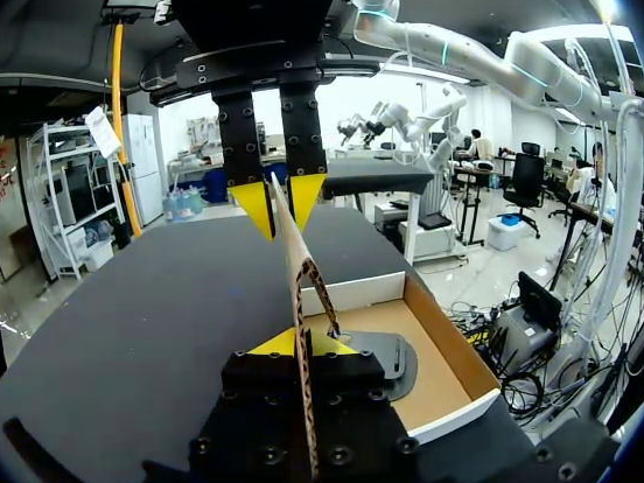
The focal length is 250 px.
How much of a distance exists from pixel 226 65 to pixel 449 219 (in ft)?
6.564

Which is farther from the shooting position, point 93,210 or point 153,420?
point 93,210

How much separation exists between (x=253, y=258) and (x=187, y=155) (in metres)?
4.671

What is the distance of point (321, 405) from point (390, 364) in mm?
146

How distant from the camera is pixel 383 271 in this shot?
0.377 meters

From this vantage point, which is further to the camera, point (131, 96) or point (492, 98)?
point (492, 98)

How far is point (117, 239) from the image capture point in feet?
8.125

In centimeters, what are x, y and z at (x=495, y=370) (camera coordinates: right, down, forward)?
(75.0, 54.4, 74.9)

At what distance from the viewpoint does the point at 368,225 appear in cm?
56.8

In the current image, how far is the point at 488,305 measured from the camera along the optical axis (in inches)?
52.79

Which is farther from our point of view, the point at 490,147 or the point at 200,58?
the point at 490,147

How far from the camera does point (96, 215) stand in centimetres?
210.1

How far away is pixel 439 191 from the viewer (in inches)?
73.22

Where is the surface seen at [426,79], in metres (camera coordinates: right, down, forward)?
(2.355, -3.502, 4.191)

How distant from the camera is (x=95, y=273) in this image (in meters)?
0.389

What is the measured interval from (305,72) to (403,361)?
229 millimetres

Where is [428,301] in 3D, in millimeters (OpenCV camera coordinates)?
(120, 66, 251)

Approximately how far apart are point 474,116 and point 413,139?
5.040 metres

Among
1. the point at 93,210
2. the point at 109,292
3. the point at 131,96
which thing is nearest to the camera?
the point at 109,292

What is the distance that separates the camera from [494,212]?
3017 millimetres

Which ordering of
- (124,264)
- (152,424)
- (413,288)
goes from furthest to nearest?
(124,264), (413,288), (152,424)

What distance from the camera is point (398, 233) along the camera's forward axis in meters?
1.953

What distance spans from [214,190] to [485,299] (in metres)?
4.360
